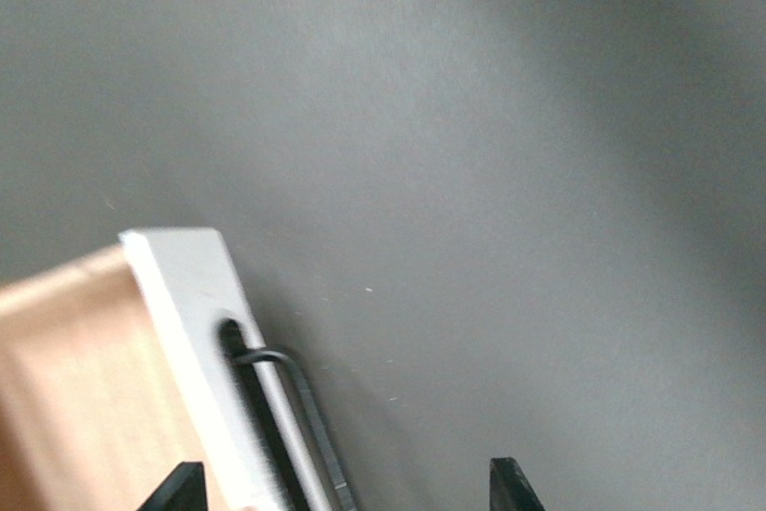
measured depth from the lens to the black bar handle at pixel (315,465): 27.3 centimeters.
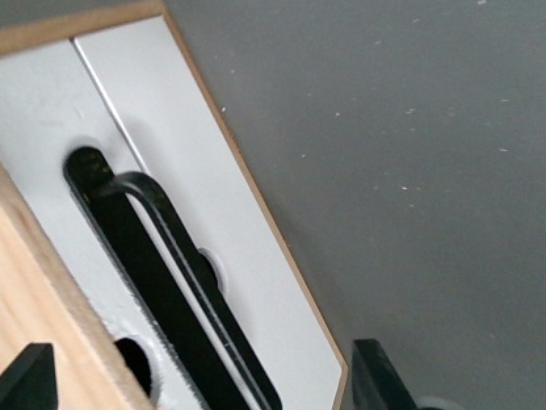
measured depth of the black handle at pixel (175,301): 25.6 centimeters.
